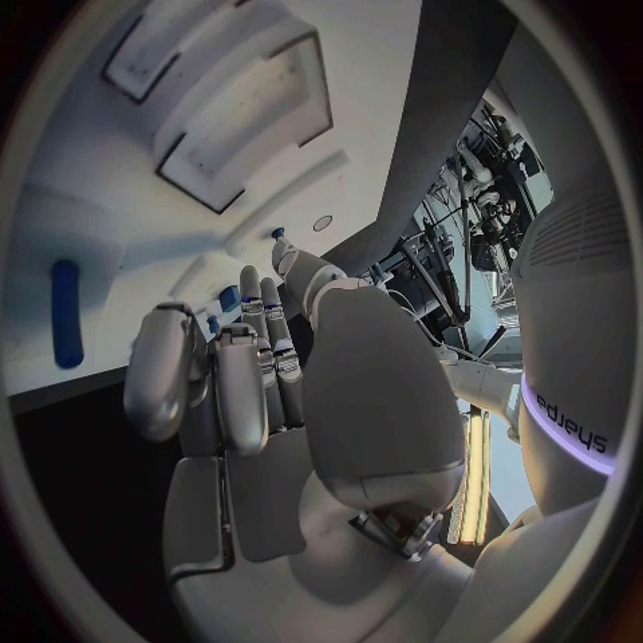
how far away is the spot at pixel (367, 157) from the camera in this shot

4.9 inches

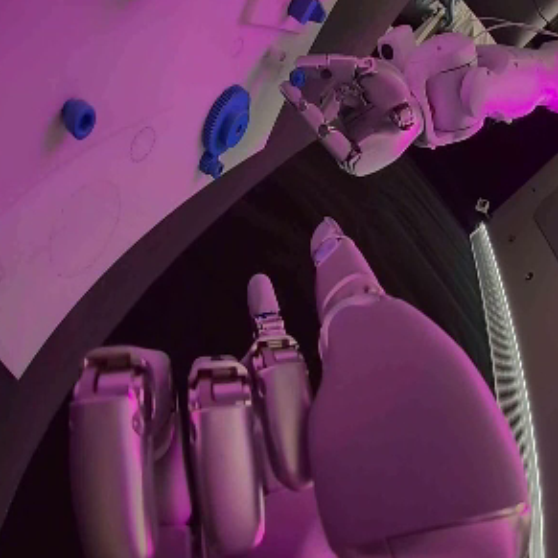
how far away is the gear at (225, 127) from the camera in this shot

9.8 inches

